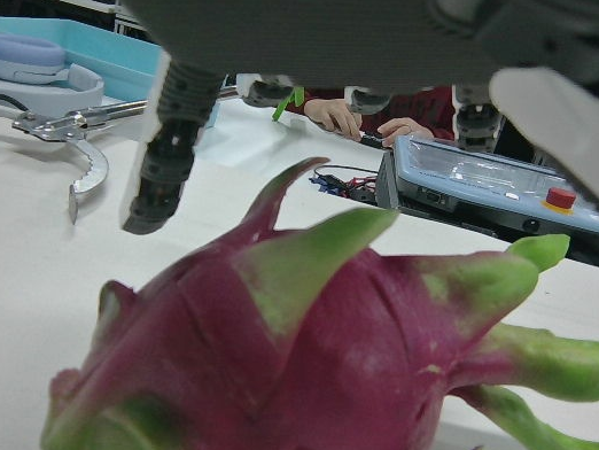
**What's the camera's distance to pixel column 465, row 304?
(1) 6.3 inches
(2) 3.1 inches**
(1) 6.3 inches

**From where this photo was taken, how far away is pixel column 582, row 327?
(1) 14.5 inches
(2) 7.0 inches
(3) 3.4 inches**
(1) 14.5 inches

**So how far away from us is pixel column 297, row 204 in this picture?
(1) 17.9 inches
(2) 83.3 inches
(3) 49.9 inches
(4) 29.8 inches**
(1) 17.9 inches

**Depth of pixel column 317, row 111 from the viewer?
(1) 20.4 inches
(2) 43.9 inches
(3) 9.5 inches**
(2) 43.9 inches

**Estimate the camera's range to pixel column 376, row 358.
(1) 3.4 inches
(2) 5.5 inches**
(2) 5.5 inches

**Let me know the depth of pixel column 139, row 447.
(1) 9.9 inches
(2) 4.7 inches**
(2) 4.7 inches

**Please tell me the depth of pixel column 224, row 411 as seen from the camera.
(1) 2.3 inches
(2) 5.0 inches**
(2) 5.0 inches

